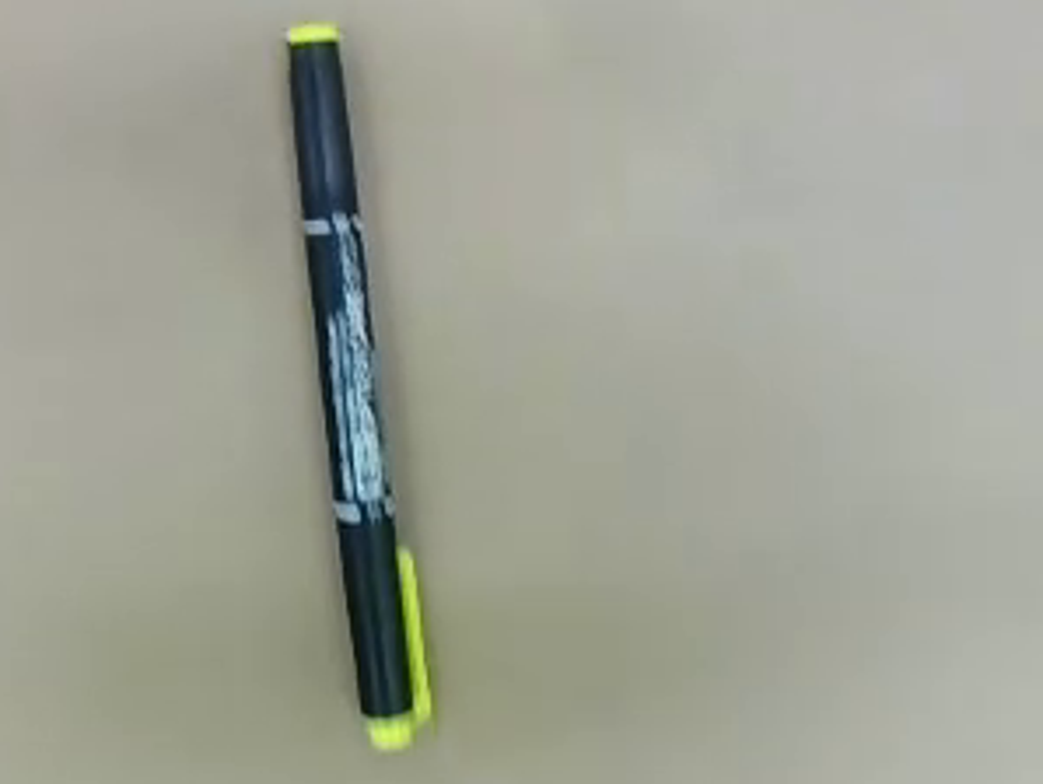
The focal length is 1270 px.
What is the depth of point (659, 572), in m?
0.242
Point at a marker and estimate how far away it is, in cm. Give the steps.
Position in the image: (376, 561)
Endpoints: (300, 26), (403, 746)
Size in the image = √((403 − 300)² + (746 − 26)²) = 727 px
Real size ≈ 13.7 cm
Depth = focal length × real size / size in the image = 1270 × 13.7 / 727 = 23.9 cm
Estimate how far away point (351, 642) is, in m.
0.249
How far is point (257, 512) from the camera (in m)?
0.243
